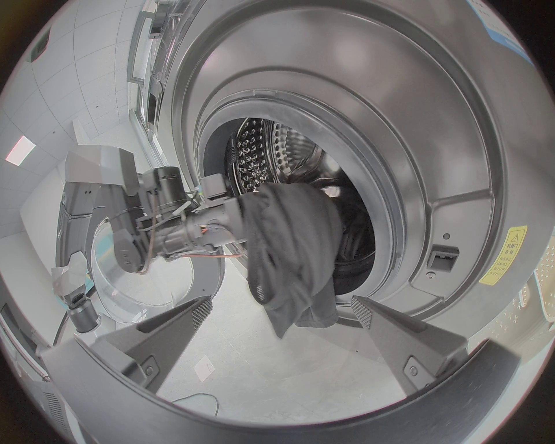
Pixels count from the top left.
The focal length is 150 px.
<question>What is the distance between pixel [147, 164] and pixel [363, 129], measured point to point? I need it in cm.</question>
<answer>About 383.1 cm, straight-line.</answer>
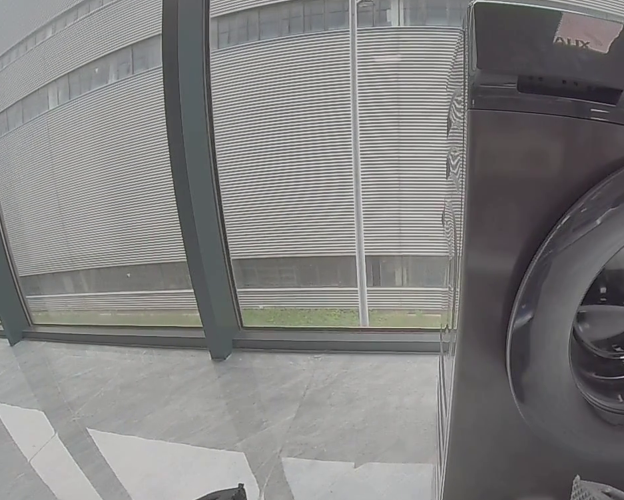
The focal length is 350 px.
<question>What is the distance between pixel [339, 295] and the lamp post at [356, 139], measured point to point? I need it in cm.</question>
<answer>About 54.6 cm, straight-line.</answer>
